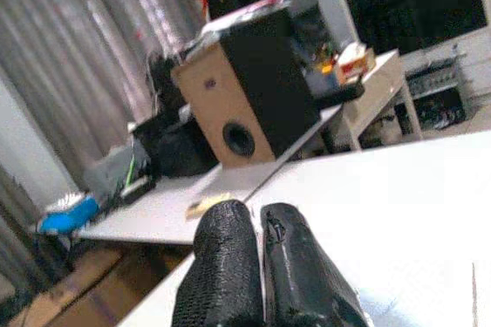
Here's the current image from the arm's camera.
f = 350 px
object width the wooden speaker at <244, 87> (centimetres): 31.1
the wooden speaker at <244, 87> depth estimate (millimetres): 841
